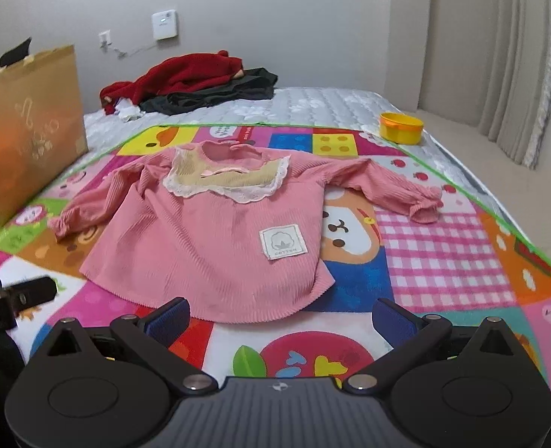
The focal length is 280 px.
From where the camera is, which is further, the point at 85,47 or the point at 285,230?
the point at 85,47

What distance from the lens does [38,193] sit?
531 millimetres

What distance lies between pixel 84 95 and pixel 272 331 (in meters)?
1.888

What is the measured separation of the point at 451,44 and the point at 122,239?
1719 mm

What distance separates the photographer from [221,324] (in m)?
0.278

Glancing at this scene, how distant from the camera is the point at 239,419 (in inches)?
1.77

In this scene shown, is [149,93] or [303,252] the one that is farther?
[149,93]

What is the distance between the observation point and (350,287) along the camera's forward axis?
315mm

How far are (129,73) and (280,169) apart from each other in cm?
143.6

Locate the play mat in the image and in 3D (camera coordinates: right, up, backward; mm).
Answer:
[446,249], at (248, -36, -355)

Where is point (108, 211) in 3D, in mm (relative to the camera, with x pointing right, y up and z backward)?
(-284, 23, -420)

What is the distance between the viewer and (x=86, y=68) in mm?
1248

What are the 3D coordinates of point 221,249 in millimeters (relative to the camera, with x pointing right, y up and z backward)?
(-66, -30, -339)

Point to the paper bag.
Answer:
(29,137)

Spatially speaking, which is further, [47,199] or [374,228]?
[47,199]

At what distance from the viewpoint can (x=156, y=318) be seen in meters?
0.096

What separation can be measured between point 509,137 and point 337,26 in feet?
3.467

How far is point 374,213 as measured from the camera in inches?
16.82

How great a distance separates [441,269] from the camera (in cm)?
32.9

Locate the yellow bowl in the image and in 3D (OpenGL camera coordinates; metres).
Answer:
(401, 127), at (0.322, 0.249, -0.642)
